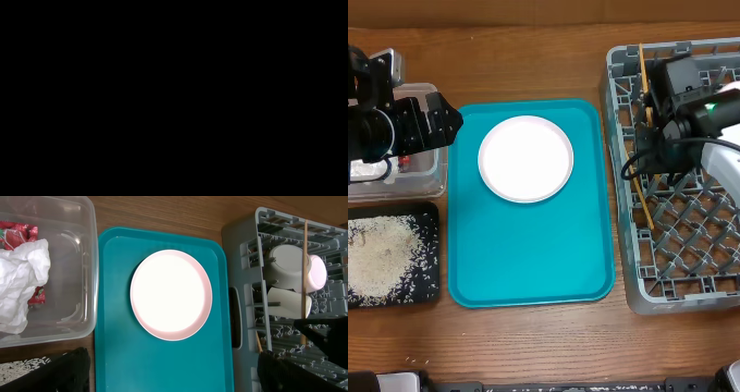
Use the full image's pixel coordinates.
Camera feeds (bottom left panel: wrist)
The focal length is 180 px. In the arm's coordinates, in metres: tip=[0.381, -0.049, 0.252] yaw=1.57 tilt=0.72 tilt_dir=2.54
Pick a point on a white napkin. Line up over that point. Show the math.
White napkin: pixel (19, 278)
Going straight down, the gripper lands at: (111, 326)
Offset right in the image ≈ -0.124 m
Offset up in the image ≈ 0.068 m
Image right, in the arm's axes = (cos(yaw), sin(yaw)) = (cos(1.57), sin(1.57)) = (0.001, 1.000)
Image up, in the arm's axes = (-sin(yaw), cos(yaw)) = (-1.000, 0.001)
Move = offset right × image right + offset up × image up = -0.124 × (0.001, 1.000) + 0.068 × (-1.000, 0.001) = (-0.068, -0.124) m
Target = tip + move = (0.381, -0.049) + (-0.068, -0.124) = (0.313, -0.173) m
Distance to move = √((-0.068)² + (-0.124)²) = 0.141 m
Lined up before the move (within 0.02 m)? 0.141 ≥ 0.02, so no
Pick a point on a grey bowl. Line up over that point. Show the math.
Grey bowl: pixel (288, 263)
Going straight down, the gripper lands at: (111, 326)
Offset right in the image ≈ 0.379 m
Offset up in the image ≈ 0.145 m
Image right, in the arm's axes = (cos(yaw), sin(yaw)) = (cos(1.57), sin(1.57)) = (0.001, 1.000)
Image up, in the arm's axes = (-sin(yaw), cos(yaw)) = (-1.000, 0.001)
Move = offset right × image right + offset up × image up = 0.379 × (0.001, 1.000) + 0.145 × (-1.000, 0.001) = (-0.145, 0.379) m
Target = tip + move = (0.381, -0.049) + (-0.145, 0.379) = (0.236, 0.330) m
Distance to move = √((-0.145)² + 0.379²) = 0.406 m
Lined up before the move (within 0.02 m)? 0.406 ≥ 0.02, so no
